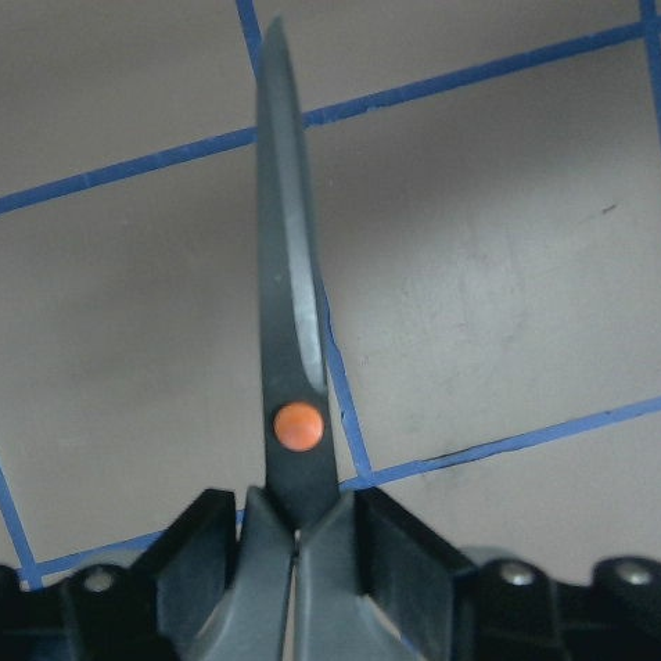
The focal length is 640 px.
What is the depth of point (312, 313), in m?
0.127
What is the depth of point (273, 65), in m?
0.130
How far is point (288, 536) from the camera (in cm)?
13.1
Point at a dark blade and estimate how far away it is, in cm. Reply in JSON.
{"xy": [301, 478], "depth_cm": 13.0}
